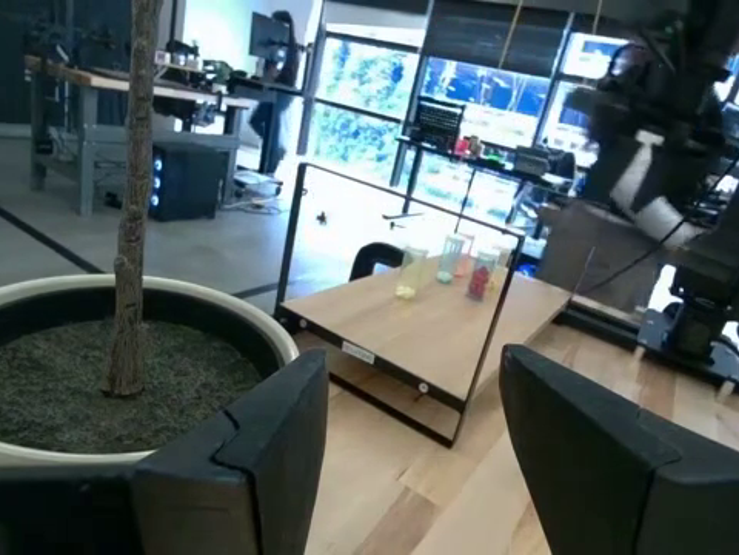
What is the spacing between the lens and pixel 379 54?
437.3 cm

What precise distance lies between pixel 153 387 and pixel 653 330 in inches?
30.13

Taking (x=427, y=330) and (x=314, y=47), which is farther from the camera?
(x=314, y=47)

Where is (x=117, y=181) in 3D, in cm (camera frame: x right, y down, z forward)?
(-166.0, -63.4, 327.0)

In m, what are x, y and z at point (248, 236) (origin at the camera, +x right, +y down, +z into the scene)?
(-0.785, -0.264, 3.239)

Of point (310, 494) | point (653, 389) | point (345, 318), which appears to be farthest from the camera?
point (653, 389)

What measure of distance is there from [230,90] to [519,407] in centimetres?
386.2

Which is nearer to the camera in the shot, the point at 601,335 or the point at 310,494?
the point at 310,494

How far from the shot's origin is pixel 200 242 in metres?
2.959

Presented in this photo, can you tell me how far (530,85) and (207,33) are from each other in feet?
8.336

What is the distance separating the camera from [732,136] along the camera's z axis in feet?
1.675

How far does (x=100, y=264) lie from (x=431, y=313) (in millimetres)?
2373

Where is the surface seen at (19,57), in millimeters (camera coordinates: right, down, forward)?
(-2559, -1602, 3609)

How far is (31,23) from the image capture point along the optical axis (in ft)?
11.053

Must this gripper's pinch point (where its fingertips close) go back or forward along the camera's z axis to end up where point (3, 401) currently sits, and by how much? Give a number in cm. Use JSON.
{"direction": "forward", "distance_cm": 5.7}

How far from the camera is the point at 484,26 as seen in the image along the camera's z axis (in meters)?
4.047

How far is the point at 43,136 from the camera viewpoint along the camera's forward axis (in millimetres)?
3317

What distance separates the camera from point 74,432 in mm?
164

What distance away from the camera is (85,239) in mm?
2691

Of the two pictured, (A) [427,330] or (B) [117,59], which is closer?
(A) [427,330]

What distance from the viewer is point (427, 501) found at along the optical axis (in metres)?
0.338

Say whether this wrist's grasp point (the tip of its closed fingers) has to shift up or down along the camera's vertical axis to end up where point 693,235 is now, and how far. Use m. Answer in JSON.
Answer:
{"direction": "up", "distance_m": 0.075}

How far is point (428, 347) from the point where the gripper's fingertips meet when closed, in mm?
344

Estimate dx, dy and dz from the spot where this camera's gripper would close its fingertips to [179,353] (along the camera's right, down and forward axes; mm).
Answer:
(-94, 14, 110)

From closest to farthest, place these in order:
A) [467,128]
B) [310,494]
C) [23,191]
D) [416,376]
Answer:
[310,494] → [416,376] → [23,191] → [467,128]

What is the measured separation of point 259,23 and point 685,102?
4.254 meters

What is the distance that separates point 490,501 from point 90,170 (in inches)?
128.79
